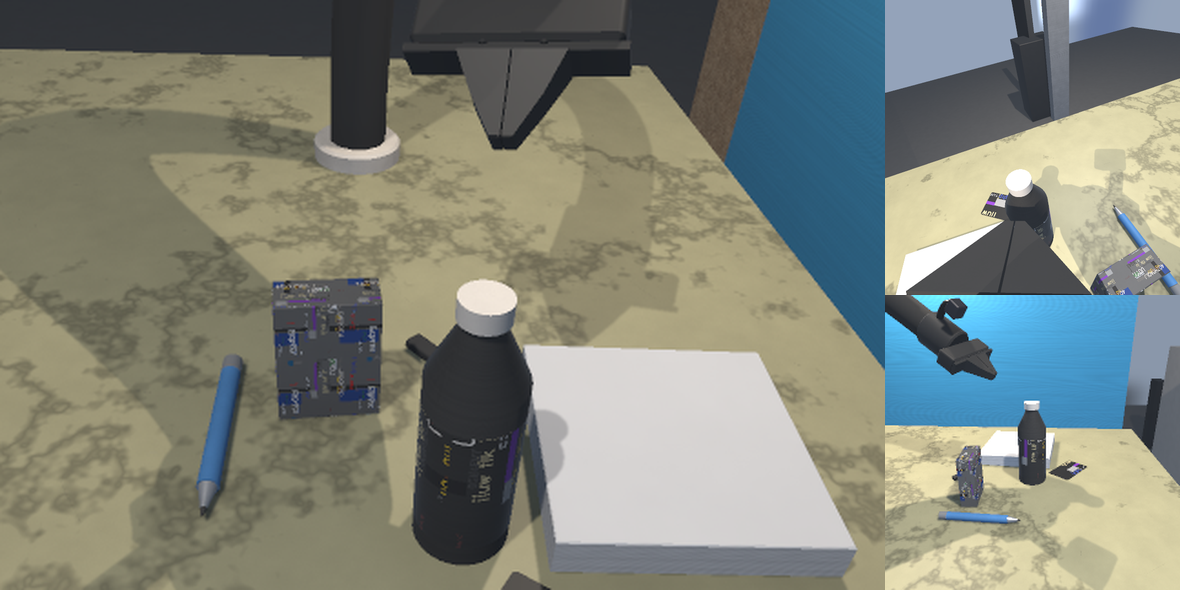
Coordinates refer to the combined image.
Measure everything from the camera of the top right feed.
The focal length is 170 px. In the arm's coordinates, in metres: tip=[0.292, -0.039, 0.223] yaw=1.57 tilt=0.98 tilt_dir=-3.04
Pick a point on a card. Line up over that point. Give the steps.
Card: pixel (996, 206)
Spot straight below the gripper: (1046, 287)
Error right in the picture ≈ -0.101 m
Error up in the picture ≈ 0.137 m
Picture right, in the arm's axes = (cos(yaw), sin(yaw)) = (cos(1.57), sin(1.57)) = (0.001, 1.000)
Picture up, in the arm's axes = (-sin(yaw), cos(yaw)) = (-1.000, 0.001)
Move = error right × picture right + error up × picture up = -0.101 × (0.001, 1.000) + 0.137 × (-1.000, 0.001) = (-0.137, -0.101) m
Goal = tip + move = (0.292, -0.039) + (-0.137, -0.101) = (0.155, -0.140) m
Distance to move = √((-0.137)² + (-0.101)²) = 0.170 m
Already lined up (within 0.02 m)? 0.170 ≥ 0.02, so no
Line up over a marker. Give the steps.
Marker: pixel (1141, 242)
Spot straight below the gripper: (1046, 287)
Error right in the picture ≈ 0.155 m
Error up in the picture ≈ 0.053 m
Picture right, in the arm's axes = (cos(yaw), sin(yaw)) = (cos(1.57), sin(1.57)) = (0.001, 1.000)
Picture up, in the arm's axes = (-sin(yaw), cos(yaw)) = (-1.000, 0.001)
Move = error right × picture right + error up × picture up = 0.155 × (0.001, 1.000) + 0.053 × (-1.000, 0.001) = (-0.053, 0.155) m
Goal = tip + move = (0.292, -0.039) + (-0.053, 0.155) = (0.239, 0.116) m
Distance to move = √((-0.053)² + 0.155²) = 0.164 m
Already lined up (within 0.02 m)? 0.164 ≥ 0.02, so no
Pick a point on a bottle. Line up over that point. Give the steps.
Bottle: pixel (1028, 204)
Spot straight below the gripper: (1046, 287)
Error right in the picture ≈ -0.005 m
Error up in the picture ≈ 0.059 m
Picture right, in the arm's axes = (cos(yaw), sin(yaw)) = (cos(1.57), sin(1.57)) = (0.001, 1.000)
Picture up, in the arm's axes = (-sin(yaw), cos(yaw)) = (-1.000, 0.001)
Move = error right × picture right + error up × picture up = -0.005 × (0.001, 1.000) + 0.059 × (-1.000, 0.001) = (-0.059, -0.005) m
Goal = tip + move = (0.292, -0.039) + (-0.059, -0.005) = (0.233, -0.044) m
Distance to move = √((-0.059)² + (-0.005)²) = 0.059 m
Already lined up (within 0.02 m)? 0.059 ≥ 0.02, so no
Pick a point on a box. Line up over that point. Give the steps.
Box: pixel (1130, 274)
Spot straight below the gripper: (1046, 287)
Error right in the picture ≈ 0.098 m
Error up in the picture ≈ -0.003 m
Picture right, in the arm's axes = (cos(yaw), sin(yaw)) = (cos(1.57), sin(1.57)) = (0.001, 1.000)
Picture up, in the arm's axes = (-sin(yaw), cos(yaw)) = (-1.000, 0.001)
Move = error right × picture right + error up × picture up = 0.098 × (0.001, 1.000) + (-0.003) × (-1.000, 0.001) = (0.003, 0.098) m
Goal = tip + move = (0.292, -0.039) + (0.003, 0.098) = (0.295, 0.059) m
Distance to move = √(0.003² + 0.098²) = 0.098 m
Already lined up (within 0.02 m)? 0.098 ≥ 0.02, so no
